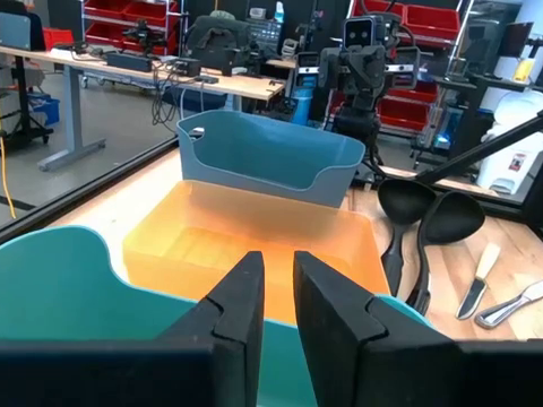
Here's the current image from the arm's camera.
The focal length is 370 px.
> The spot at (106, 133) — depth (metres)?
3.21
> Need the closer of the spot at (511, 68) and the spot at (175, 217) to the camera.
spot at (175, 217)
> Okay, the spot at (149, 53) versus the spot at (34, 55): which one's closer to the camera?
spot at (34, 55)
